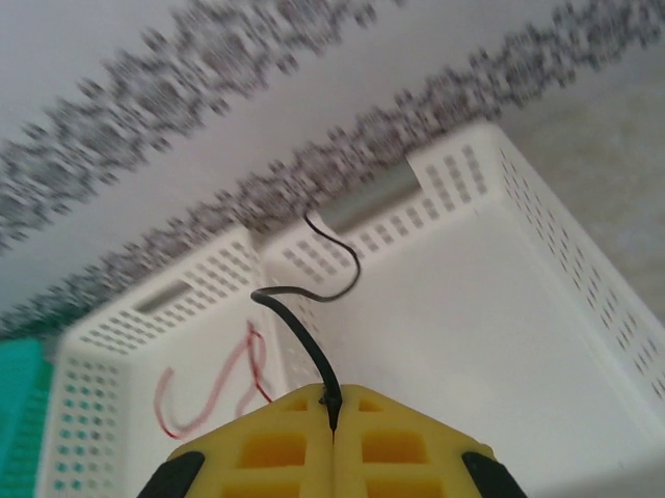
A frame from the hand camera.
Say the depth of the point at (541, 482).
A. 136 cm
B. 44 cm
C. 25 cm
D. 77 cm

C. 25 cm

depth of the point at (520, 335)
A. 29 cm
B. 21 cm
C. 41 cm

A. 29 cm

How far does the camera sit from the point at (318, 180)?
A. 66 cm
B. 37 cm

B. 37 cm

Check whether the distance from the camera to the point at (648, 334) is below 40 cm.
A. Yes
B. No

A. Yes

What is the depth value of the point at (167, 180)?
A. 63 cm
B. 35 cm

B. 35 cm

